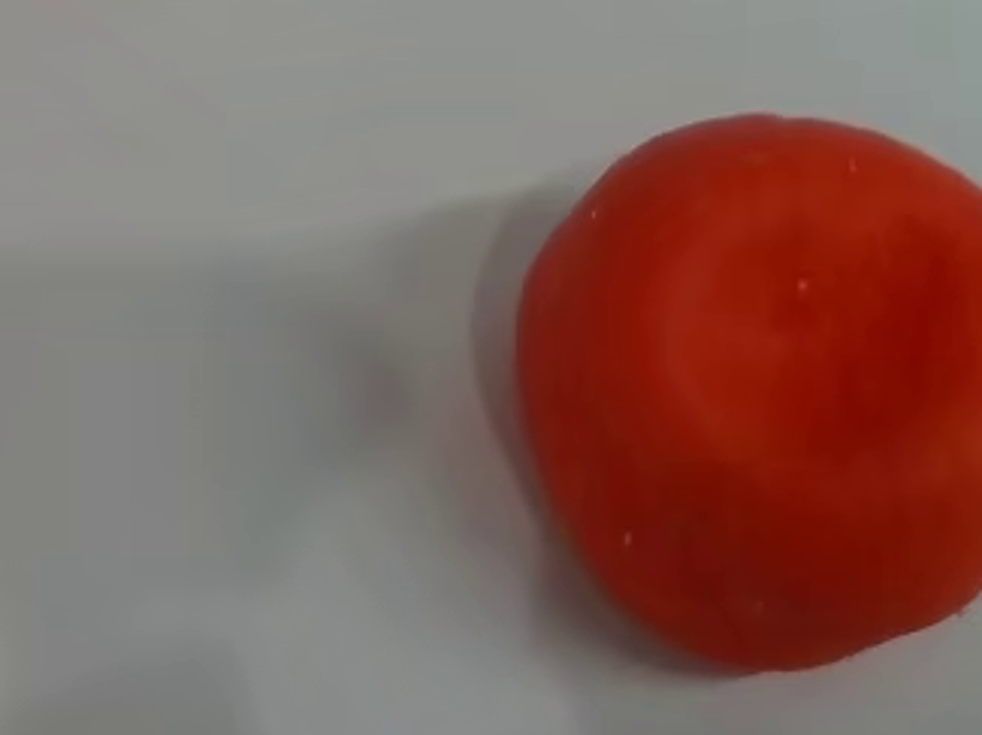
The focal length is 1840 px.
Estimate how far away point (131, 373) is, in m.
0.28
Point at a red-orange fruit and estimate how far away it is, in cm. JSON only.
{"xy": [787, 391], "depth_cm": 25.6}
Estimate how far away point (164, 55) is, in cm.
29.8
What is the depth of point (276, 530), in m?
0.28
